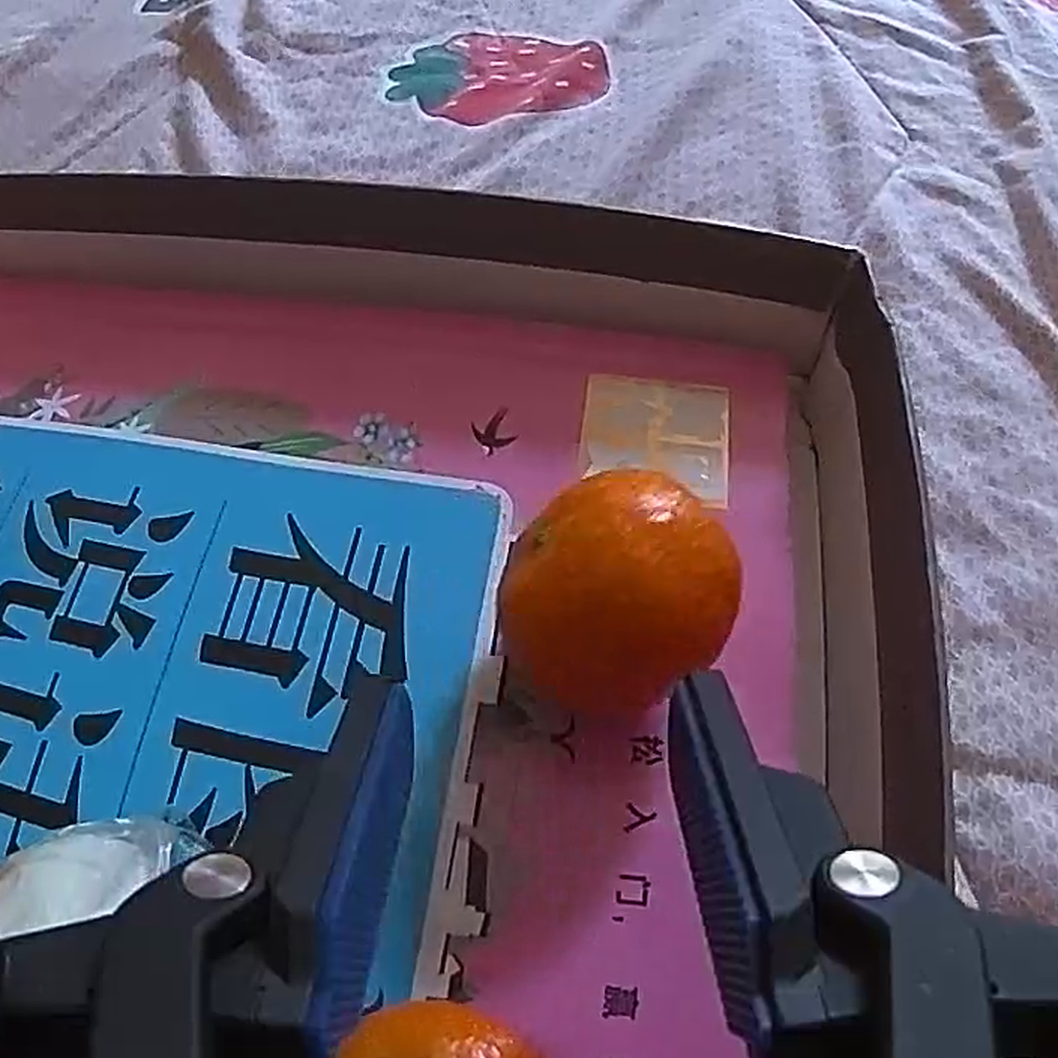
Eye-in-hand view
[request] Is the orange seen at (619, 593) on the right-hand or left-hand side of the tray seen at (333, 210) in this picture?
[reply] right
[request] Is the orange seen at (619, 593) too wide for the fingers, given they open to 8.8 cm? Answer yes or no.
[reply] no
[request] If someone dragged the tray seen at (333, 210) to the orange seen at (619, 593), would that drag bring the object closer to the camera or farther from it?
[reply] closer
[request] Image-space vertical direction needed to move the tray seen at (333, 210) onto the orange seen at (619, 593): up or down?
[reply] down
